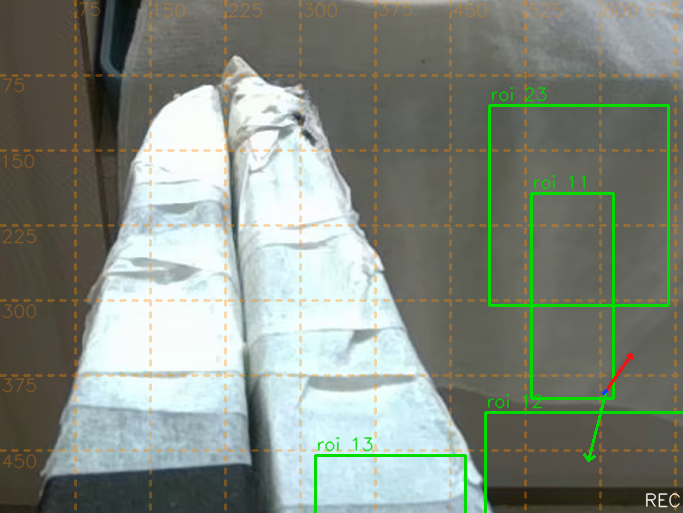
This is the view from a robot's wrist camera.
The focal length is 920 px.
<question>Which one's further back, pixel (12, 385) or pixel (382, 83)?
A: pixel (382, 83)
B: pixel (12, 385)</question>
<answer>B</answer>
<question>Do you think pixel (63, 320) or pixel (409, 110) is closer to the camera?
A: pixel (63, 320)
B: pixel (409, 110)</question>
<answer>B</answer>
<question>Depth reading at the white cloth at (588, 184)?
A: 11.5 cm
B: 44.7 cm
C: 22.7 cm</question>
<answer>B</answer>
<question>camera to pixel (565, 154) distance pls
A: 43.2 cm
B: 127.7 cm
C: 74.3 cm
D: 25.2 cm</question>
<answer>A</answer>
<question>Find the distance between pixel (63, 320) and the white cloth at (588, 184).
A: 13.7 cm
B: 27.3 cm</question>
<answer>B</answer>
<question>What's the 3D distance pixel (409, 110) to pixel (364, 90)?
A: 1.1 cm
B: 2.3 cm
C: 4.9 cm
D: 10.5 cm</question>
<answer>B</answer>
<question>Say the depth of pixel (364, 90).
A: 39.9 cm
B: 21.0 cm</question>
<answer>A</answer>
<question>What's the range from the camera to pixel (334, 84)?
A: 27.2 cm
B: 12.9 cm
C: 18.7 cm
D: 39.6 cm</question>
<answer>D</answer>
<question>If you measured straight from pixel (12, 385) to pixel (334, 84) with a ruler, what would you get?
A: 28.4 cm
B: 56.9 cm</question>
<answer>A</answer>
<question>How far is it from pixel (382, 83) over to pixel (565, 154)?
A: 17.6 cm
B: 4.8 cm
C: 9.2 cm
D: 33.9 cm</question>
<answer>C</answer>
